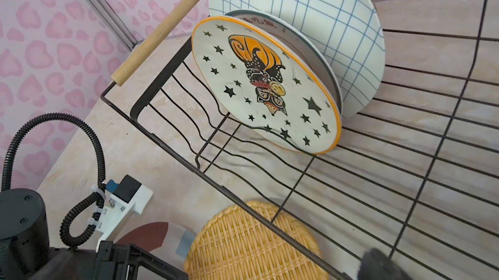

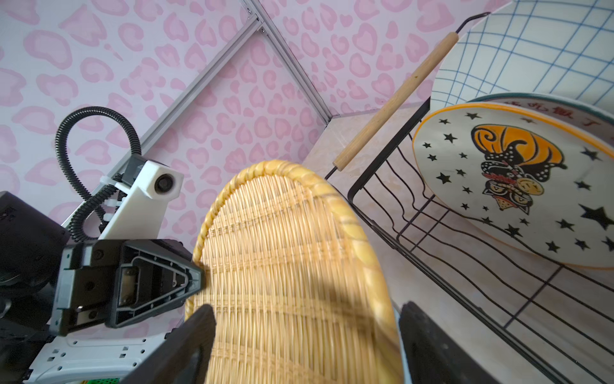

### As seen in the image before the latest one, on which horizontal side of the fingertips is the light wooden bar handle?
Left.

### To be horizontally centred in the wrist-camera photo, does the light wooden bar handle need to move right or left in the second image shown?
Left.

